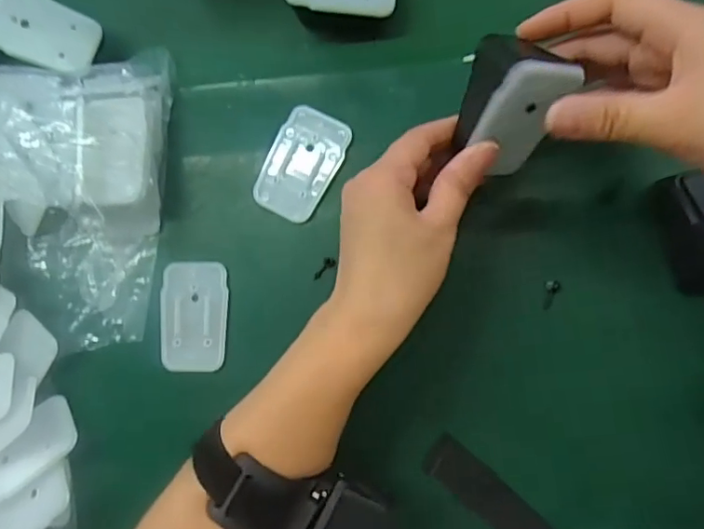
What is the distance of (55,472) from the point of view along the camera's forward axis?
34.6 centimetres

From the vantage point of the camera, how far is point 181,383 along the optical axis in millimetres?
360

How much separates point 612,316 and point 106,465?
334 millimetres

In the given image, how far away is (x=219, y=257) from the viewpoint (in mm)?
358

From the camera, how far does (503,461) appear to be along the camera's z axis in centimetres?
35.4

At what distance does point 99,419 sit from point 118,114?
0.195 meters

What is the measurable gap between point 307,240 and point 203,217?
7.1 cm

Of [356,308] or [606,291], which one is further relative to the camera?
[606,291]

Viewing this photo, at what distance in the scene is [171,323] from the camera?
35.7 cm

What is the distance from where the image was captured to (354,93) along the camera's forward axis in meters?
0.356

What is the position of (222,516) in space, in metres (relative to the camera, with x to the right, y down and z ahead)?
(-0.062, 0.120, 0.262)

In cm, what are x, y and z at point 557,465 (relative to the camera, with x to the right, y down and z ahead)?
(13.0, 12.7, 34.8)

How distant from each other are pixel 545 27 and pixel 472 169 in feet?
0.253

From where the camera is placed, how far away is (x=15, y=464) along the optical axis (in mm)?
342

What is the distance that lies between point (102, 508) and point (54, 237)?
0.180 metres

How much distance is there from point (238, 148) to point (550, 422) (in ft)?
0.880

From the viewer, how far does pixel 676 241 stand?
0.313 metres

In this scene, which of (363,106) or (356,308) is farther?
(363,106)

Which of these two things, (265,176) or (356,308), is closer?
(356,308)

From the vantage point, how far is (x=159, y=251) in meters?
0.365

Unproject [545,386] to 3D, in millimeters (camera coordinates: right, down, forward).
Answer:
(124, 79, 355)
